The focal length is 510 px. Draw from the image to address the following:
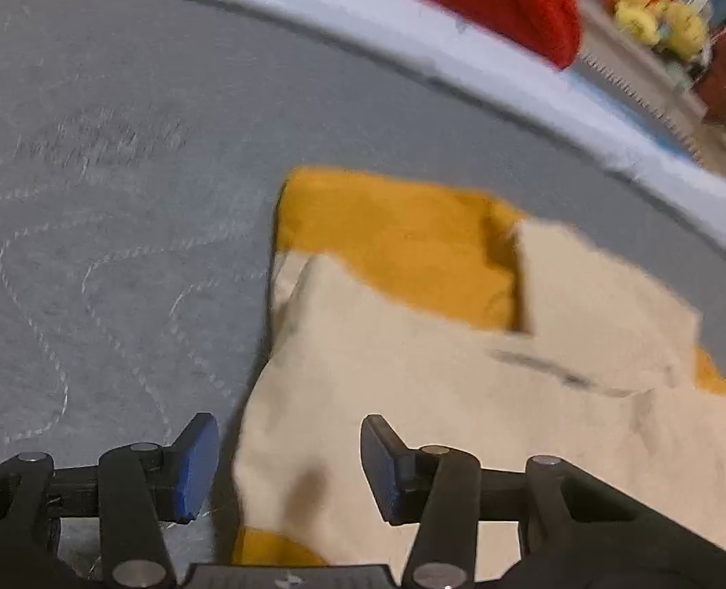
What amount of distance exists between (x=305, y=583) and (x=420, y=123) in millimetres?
528

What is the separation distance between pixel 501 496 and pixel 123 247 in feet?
0.869

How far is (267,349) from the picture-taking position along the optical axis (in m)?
0.290

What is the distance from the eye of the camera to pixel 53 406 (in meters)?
0.212

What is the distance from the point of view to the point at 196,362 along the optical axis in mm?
264

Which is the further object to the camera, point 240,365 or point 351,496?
point 240,365

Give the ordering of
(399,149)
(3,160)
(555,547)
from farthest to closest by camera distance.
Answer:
1. (399,149)
2. (3,160)
3. (555,547)

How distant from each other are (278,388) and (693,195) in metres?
1.033

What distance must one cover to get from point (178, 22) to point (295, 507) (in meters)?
0.478

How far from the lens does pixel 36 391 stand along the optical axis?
8.32 inches

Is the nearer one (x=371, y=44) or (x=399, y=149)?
(x=399, y=149)

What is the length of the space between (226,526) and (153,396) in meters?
0.078

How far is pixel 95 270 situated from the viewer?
0.263 metres

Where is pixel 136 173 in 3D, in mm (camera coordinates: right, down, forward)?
(-154, -84, 314)

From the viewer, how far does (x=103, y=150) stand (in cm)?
31.1

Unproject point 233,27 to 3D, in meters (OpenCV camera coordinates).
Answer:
(-0.134, -0.295, 0.486)

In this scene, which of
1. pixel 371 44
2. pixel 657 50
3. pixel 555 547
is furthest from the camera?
pixel 657 50

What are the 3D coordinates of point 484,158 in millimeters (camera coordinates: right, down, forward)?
(141, -154, 554)

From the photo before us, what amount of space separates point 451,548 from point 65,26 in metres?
0.513

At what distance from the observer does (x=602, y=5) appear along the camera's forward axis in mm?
1320

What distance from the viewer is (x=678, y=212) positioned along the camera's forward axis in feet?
2.714

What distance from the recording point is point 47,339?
0.228m
